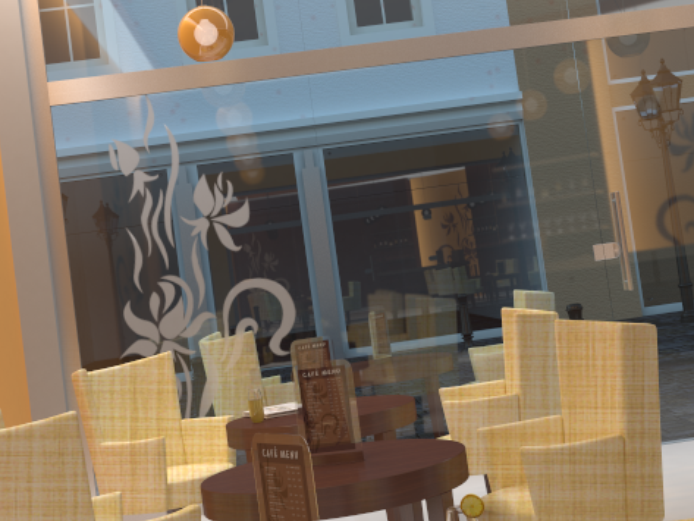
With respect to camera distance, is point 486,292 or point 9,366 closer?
point 9,366

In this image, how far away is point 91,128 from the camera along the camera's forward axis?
25.4 ft

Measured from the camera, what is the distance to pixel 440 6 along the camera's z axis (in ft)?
25.8

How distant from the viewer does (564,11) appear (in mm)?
7890

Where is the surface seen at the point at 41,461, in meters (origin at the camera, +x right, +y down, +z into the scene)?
(-0.84, 0.55, 3.66)

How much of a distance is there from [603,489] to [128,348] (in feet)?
13.8

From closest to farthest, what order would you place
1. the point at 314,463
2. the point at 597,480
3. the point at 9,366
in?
the point at 597,480, the point at 314,463, the point at 9,366

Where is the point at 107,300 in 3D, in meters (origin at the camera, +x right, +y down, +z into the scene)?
(-1.41, 0.23, 7.74)

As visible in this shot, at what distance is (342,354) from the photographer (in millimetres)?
7800

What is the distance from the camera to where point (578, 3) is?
7.90m

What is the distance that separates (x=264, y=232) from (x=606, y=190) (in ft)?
6.87

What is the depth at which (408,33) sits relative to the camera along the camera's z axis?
7843 mm

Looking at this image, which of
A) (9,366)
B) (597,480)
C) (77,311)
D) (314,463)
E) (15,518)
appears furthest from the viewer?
(77,311)

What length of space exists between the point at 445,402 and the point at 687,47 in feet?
11.1

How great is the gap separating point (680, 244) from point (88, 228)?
3.57 metres

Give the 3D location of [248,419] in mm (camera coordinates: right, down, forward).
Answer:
(-454, 731, 6120)

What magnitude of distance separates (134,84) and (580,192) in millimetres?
2769

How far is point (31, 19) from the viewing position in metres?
7.73

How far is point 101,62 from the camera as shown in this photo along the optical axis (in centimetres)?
776

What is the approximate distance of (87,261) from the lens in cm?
774

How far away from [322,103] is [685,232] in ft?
7.73

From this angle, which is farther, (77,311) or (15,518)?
(77,311)

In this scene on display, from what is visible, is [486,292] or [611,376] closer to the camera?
[611,376]
